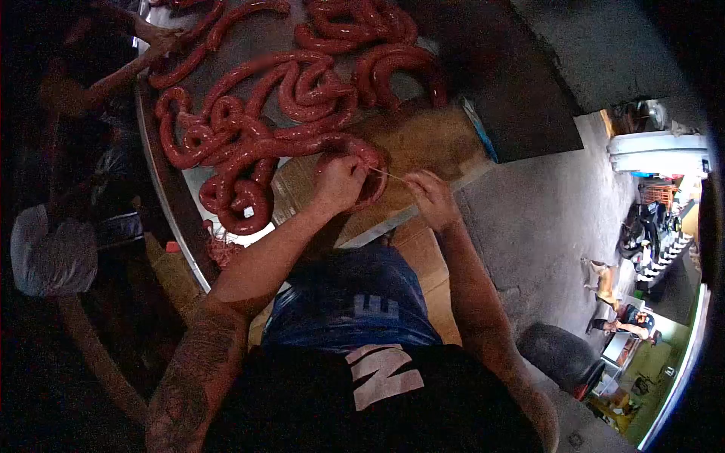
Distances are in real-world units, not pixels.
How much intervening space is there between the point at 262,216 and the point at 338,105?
1.027 ft

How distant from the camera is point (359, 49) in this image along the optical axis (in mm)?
475

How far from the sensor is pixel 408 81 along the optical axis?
1.641 feet

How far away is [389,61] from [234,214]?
547 mm

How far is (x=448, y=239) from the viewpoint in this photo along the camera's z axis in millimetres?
389

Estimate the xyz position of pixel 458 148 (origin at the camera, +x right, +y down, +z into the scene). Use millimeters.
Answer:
(248, -216, 541)

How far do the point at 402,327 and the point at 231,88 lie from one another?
0.665 meters

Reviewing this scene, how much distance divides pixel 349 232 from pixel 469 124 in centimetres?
44.1

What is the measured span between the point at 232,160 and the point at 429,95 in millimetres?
511

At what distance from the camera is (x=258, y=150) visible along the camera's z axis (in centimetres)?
45.8

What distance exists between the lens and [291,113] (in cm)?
47.3

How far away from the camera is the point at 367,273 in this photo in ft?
1.725

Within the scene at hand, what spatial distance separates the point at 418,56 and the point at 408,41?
0.205 ft

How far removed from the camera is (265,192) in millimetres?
493

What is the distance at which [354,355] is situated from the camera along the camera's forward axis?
0.233 meters

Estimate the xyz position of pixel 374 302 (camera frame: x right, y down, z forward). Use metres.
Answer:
(0.016, 0.102, 0.325)

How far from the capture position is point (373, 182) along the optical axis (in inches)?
18.71

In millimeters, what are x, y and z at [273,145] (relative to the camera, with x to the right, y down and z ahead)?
(-203, -194, 470)
